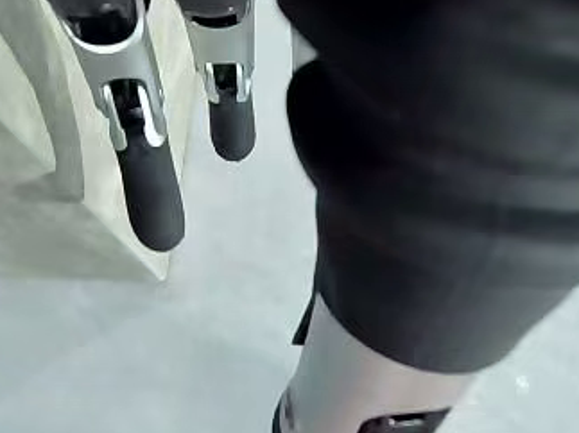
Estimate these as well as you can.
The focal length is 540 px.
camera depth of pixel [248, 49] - 13.7 centimetres
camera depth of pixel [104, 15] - 9.9 centimetres
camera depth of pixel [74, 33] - 10.2 centimetres
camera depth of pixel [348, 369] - 8.1 centimetres
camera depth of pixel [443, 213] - 5.8 centimetres
